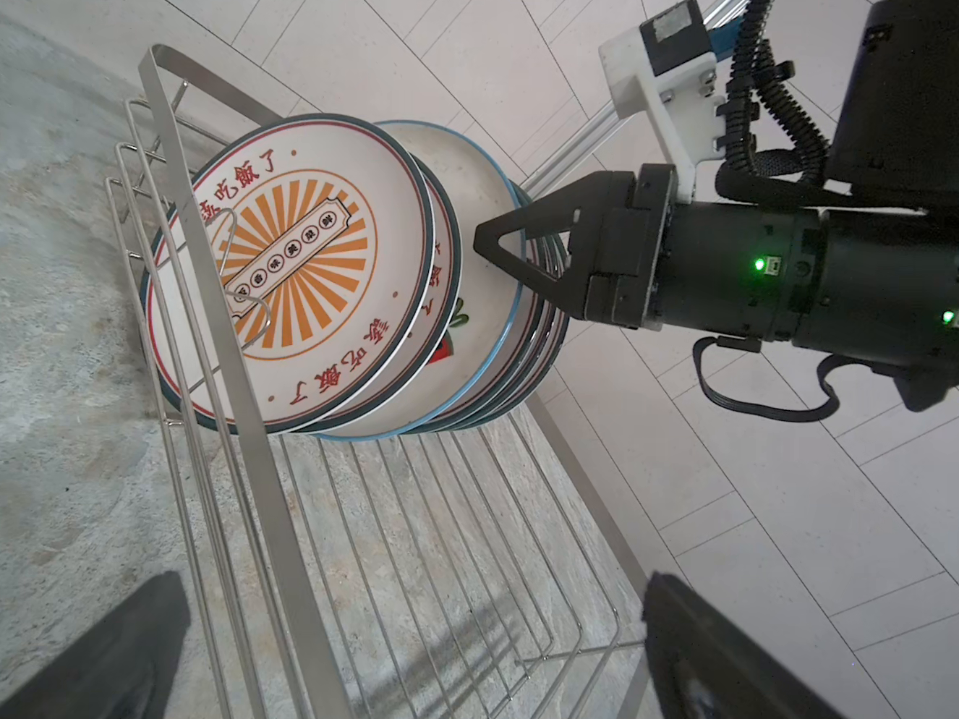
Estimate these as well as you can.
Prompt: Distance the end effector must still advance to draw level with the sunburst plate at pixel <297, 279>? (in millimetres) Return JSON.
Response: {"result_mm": 196}

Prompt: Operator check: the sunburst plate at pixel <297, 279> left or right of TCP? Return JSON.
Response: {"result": "left"}

